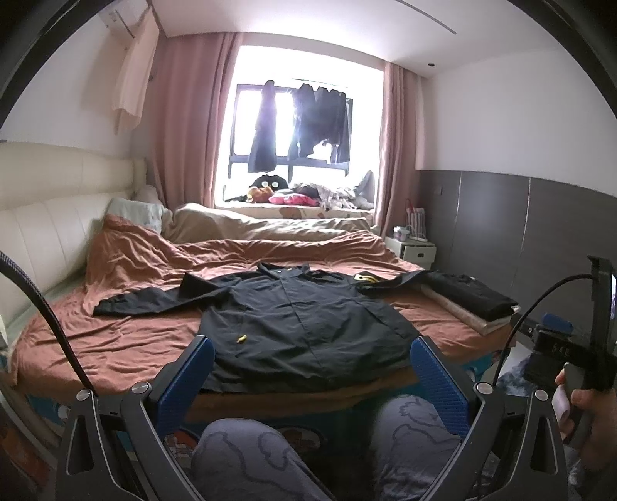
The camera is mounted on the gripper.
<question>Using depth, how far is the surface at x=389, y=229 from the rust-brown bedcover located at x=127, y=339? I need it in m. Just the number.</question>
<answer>2.161</answer>
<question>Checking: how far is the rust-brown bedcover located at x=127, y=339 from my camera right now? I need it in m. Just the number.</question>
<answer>0.427</answer>
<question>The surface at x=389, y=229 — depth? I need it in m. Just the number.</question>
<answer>2.147</answer>
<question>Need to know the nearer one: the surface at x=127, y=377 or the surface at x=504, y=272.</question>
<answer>surface at x=127, y=377</answer>
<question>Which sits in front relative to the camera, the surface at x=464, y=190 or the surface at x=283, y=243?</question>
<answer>surface at x=283, y=243</answer>
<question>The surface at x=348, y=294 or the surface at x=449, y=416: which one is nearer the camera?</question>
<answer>surface at x=449, y=416</answer>
